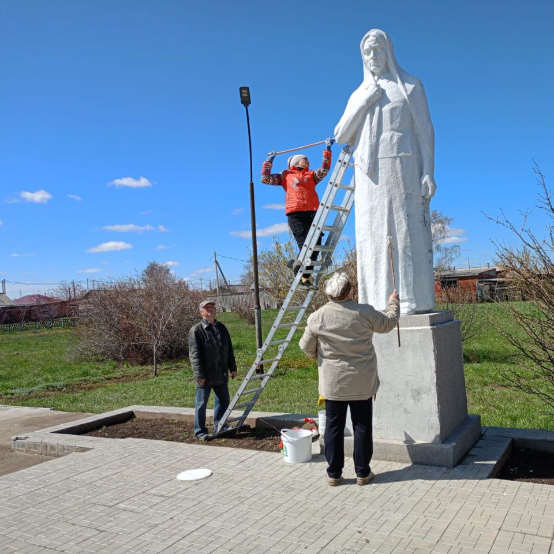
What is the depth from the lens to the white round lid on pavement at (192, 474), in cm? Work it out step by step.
Edge pixels: (176, 477), (212, 472)
Real size parallel to the image plane ≈ 36.7 cm
Size in pixels = √((212 − 176)² + (477 − 472)²) = 36 px
Focal length ≈ 510 px
Distance = focal length × real size / size in pixels = 510 × 36.7 / 36 = 519.9 cm
